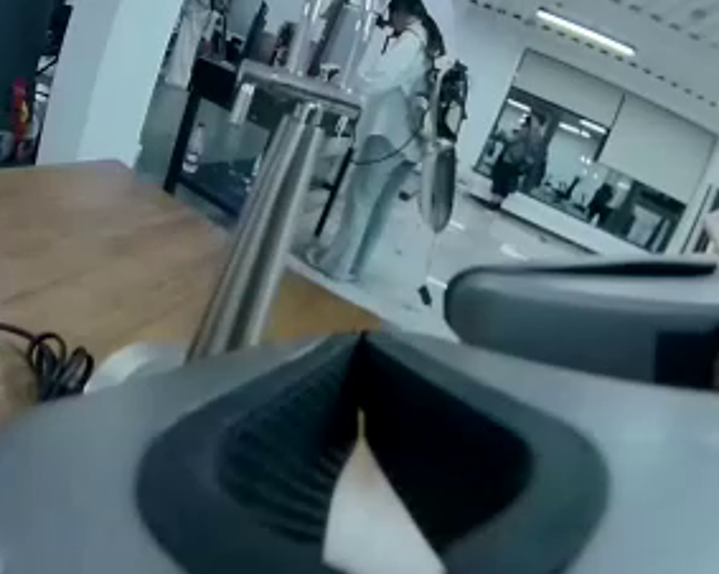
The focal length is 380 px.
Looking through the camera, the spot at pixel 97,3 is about 2.3 ft away.
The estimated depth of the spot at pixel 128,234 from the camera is 1.3 ft.
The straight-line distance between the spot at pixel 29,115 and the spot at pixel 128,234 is 3.8 ft.
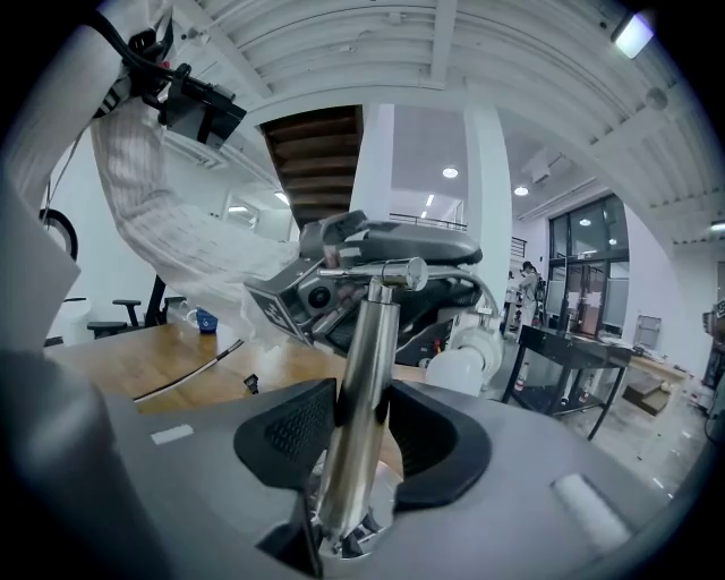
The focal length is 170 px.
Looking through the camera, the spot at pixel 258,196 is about 9.6 ft away.
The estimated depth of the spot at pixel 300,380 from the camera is 1.2 ft.
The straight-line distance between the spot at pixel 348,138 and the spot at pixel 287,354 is 7.0 ft.
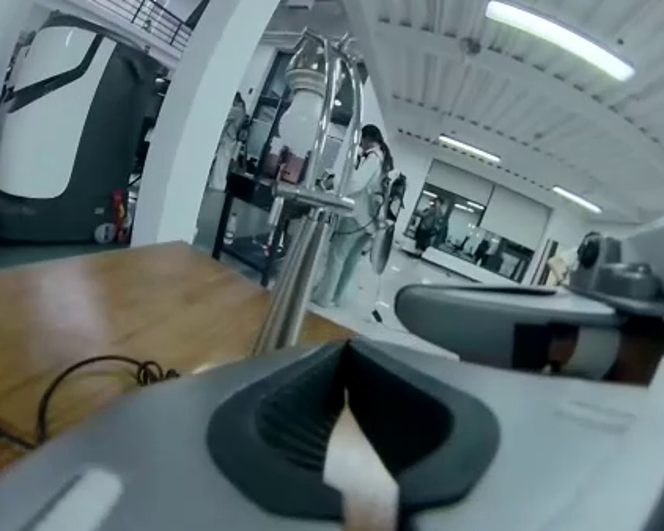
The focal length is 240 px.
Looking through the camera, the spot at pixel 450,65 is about 6.1 ft away.
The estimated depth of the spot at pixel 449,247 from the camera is 15.5 ft.
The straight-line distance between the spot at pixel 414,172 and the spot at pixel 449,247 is 5.9 ft.
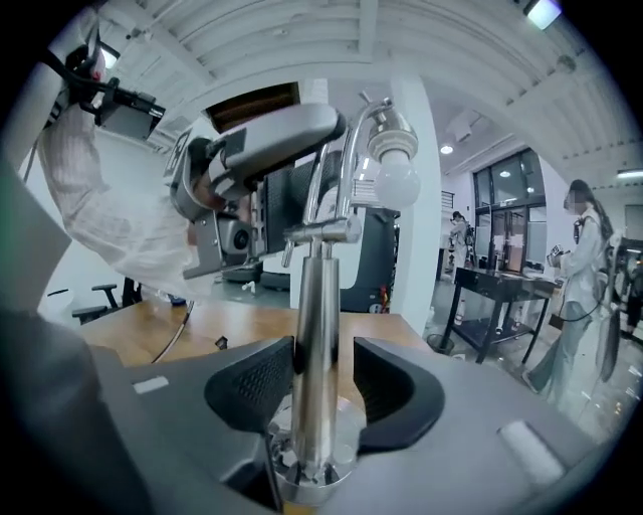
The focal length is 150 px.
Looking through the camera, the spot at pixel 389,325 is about 1.4 ft away.
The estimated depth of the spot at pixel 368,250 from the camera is 4.4 ft.
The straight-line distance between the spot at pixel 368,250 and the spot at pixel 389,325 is 3.2 ft.
